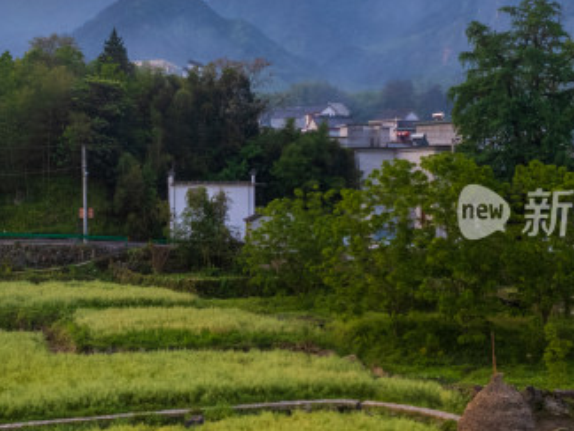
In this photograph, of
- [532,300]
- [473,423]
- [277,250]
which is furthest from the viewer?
[277,250]

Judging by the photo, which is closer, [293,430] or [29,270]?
[293,430]

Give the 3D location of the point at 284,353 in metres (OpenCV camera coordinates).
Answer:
(-0.18, 4.91, 28.68)

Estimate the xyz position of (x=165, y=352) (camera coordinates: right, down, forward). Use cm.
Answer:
(-439, 492, 2831)

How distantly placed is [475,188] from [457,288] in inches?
146

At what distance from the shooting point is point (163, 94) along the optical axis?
64.9 meters

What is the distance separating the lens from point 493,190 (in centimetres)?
3096

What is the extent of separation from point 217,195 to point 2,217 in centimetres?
1903

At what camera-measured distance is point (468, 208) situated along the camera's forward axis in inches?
1193

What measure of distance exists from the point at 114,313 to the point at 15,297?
243 inches

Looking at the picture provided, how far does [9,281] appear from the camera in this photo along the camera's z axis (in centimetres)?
4259

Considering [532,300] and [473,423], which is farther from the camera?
[532,300]

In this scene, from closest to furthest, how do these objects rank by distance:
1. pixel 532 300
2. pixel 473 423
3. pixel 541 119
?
pixel 473 423 → pixel 532 300 → pixel 541 119

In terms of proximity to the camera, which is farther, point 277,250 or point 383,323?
point 277,250

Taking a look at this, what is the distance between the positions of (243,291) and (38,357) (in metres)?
17.1

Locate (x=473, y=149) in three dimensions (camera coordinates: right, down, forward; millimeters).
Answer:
(11745, -4248, 54455)

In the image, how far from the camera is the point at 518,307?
33349 millimetres

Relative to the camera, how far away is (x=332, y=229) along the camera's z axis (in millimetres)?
33477

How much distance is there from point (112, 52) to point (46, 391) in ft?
182

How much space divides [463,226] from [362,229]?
165 inches

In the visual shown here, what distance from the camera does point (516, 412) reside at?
18417 mm

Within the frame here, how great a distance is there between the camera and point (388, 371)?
2864 centimetres

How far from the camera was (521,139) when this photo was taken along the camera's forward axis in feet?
175
